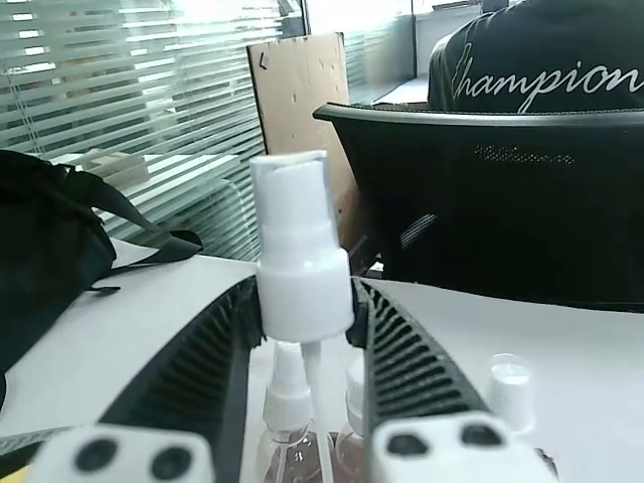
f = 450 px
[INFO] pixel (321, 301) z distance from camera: 4.8 inches
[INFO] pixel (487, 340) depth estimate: 18.8 inches
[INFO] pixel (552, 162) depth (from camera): 16.8 inches
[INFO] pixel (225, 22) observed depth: 47.6 inches
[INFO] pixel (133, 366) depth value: 20.2 inches
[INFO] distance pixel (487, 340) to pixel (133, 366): 15.3 inches
